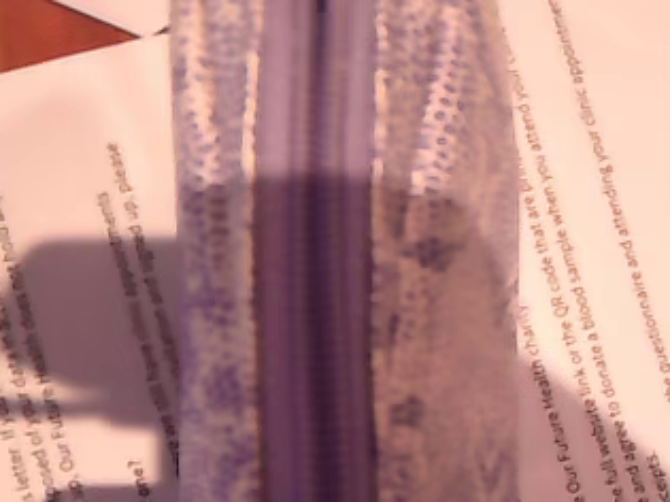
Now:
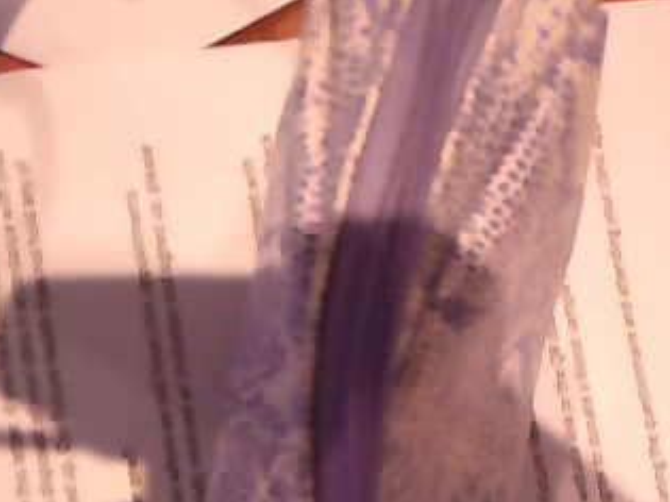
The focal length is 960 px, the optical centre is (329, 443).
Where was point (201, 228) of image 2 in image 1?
hidden
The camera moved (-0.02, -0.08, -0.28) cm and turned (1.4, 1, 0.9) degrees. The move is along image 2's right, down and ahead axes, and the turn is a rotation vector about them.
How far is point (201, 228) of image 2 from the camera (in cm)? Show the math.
Match in image 1: hidden, so can't triangulate
Estimated depth: about 20.2 cm
